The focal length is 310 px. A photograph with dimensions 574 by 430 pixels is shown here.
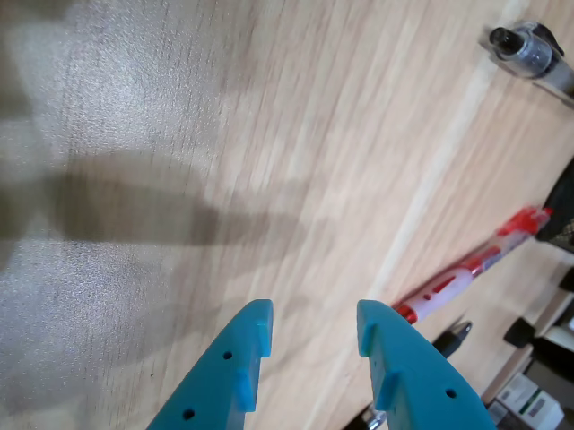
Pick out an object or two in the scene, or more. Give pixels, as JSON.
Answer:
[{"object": "red pen", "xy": [467, 279]}]

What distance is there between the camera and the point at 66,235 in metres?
0.112

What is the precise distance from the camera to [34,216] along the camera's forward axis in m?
0.104

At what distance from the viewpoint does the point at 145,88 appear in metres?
0.106
